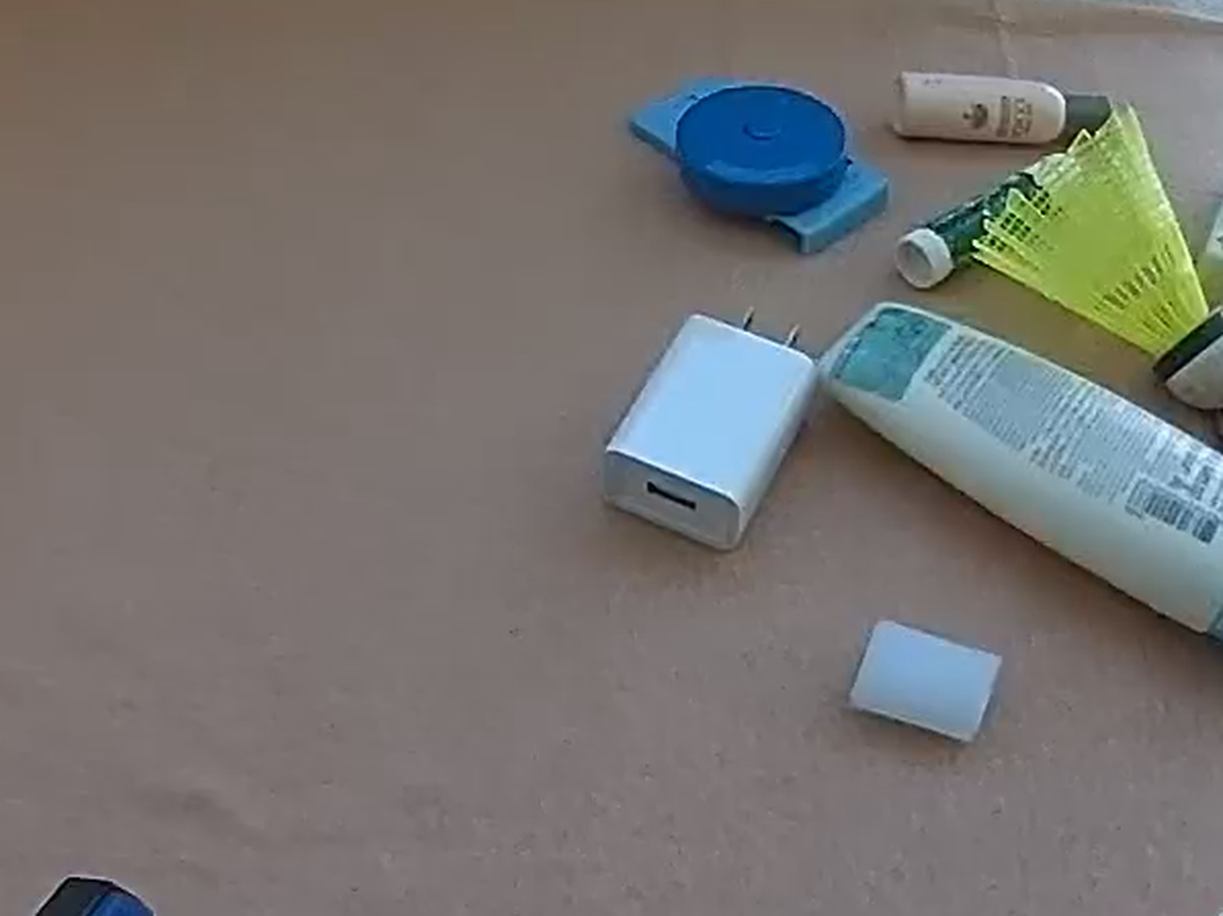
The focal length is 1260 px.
Prompt: Suppose the picture is spun 180°: on which side of the small white cap at pixel (935, 683) does the white charger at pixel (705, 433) land, left or right?
Response: Right

Prompt: If this photo were flipped left to right, would the small white cap at pixel (935, 683) appear to the right or left of the white charger?
Response: Left

Prompt: When handing tools across in bottom-to-top image order, which of the small white cap at pixel (935, 683) or the white charger passes over first?
Response: The small white cap

Prompt: If the picture loses rows of pixels from its top, does the small white cap at pixel (935, 683) outlast the white charger?
Response: Yes

